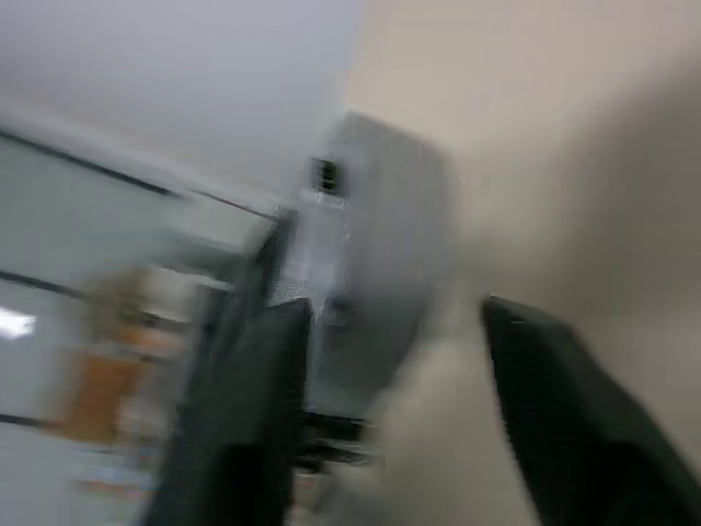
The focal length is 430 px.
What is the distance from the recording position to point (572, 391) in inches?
2.60

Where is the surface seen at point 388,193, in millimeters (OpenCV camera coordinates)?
(9, -16, 95)

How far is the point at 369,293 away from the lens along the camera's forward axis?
0.090 meters

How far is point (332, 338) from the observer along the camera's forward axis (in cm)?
9.2

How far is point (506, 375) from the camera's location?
0.085 metres

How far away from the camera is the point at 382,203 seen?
9.4cm

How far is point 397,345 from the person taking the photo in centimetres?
9.3

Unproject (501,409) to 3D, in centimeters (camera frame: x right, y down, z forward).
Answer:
(3.2, 3.0, 8.9)

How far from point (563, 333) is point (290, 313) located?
4.9 cm

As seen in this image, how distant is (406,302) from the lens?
0.091 m

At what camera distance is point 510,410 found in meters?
0.083

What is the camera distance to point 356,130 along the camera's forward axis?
103mm

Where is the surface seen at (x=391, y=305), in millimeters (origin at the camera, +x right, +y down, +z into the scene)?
(9, 8, 91)

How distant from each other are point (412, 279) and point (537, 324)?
2.5 centimetres
